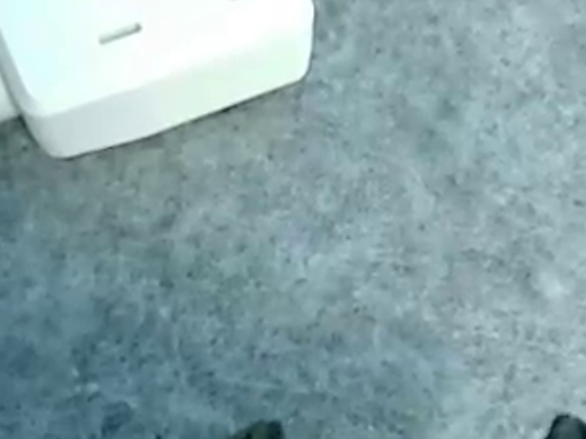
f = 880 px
In camera coordinates, point (500, 112) has a depth of 17.1cm.
Point (218, 422) lies at a distance from point (114, 0) of about 7.0cm.
The camera is separated from point (439, 285) by 15.8cm.
